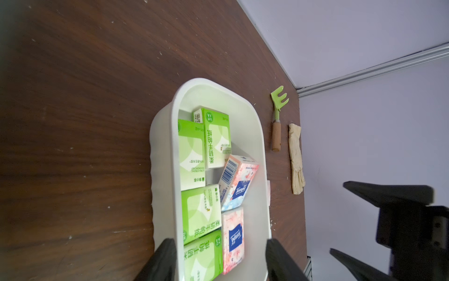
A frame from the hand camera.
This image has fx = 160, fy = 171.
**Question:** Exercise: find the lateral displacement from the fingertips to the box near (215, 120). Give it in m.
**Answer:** Left: 0.012 meters

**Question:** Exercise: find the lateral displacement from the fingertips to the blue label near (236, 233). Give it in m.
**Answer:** Right: 0.017 meters

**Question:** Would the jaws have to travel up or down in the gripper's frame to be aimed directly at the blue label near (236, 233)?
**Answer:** Down

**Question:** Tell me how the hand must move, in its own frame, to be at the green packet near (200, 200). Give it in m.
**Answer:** Left: 0.028 meters, down: 0.043 meters and forward: 0.075 meters

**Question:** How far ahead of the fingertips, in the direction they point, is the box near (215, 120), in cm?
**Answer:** ~14.7 centimeters

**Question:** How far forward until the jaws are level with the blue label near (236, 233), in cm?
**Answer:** ~9.2 centimeters

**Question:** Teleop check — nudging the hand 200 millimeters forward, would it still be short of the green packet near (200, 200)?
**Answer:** No

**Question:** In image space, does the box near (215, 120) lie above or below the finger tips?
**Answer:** Above

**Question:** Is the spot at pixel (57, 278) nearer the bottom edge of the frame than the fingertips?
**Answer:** Yes

